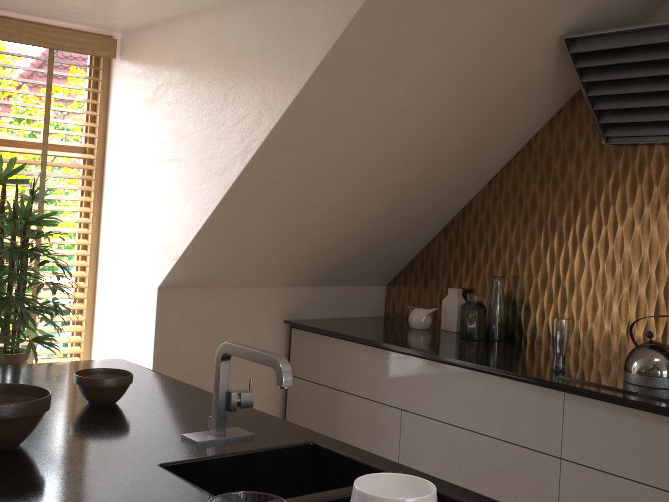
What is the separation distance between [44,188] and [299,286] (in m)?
1.21

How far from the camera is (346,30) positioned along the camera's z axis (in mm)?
2765

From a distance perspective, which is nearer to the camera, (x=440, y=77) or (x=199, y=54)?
(x=440, y=77)

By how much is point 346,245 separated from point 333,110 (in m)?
0.99

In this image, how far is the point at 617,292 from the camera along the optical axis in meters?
3.42

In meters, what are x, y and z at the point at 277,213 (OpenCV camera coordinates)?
(-0.23, -0.15, 3.53)

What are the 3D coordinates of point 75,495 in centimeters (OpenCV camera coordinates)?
(-45, 42, 159)

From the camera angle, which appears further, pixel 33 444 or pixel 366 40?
pixel 366 40

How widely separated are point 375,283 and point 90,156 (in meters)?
1.48

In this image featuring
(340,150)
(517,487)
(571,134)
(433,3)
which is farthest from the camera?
(571,134)

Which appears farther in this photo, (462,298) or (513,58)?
(462,298)

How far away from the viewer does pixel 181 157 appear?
356cm

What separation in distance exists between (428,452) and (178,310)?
1.19 m

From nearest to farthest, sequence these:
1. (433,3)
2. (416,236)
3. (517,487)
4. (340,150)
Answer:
1. (433,3)
2. (517,487)
3. (340,150)
4. (416,236)

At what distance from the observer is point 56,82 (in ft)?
13.2

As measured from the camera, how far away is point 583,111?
3.54 meters

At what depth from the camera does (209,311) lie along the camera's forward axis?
384cm

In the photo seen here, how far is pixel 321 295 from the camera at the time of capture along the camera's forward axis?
4213mm

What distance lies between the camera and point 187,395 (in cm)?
244

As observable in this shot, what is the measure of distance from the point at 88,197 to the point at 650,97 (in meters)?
2.47

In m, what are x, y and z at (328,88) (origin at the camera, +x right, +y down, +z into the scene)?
(-0.02, -0.55, 2.98)

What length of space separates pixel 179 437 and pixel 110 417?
0.24 meters

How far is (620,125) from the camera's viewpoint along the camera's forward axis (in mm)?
3322
